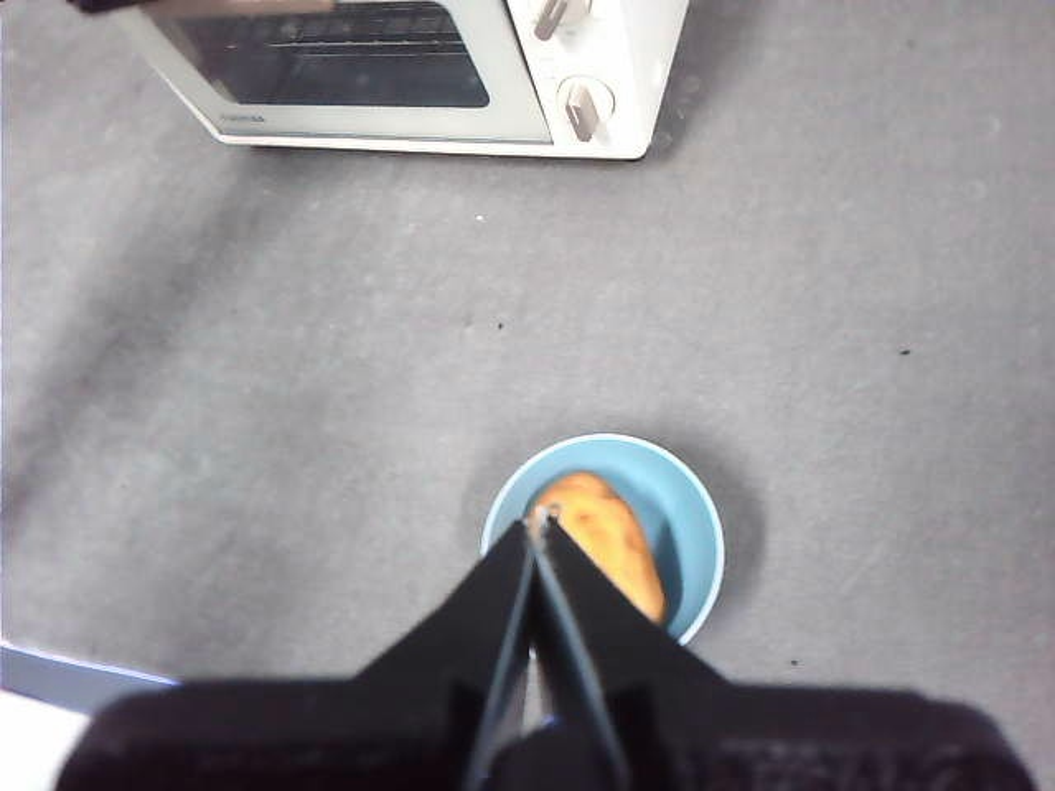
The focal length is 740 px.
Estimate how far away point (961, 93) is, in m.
0.493
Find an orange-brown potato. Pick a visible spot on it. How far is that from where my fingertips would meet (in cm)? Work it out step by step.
Where the fingertips would meet: pixel (540, 536), depth ≈ 13.4 cm
Orange-brown potato: pixel (599, 519), depth ≈ 37.2 cm
Ahead = object depth − fingertip depth = 37.2 − 13.4 = 23.8 cm
Right of the fingertips ≈ 2.9 cm
Down from the fingertips ≈ 3.8 cm
Distance = √(ahead² + right² + down²) = √(23.8² + 2.9² + 3.8²) = 24.3 cm
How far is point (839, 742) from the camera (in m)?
0.054
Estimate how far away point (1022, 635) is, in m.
0.358
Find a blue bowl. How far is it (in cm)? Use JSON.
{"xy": [668, 498], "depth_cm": 40.1}
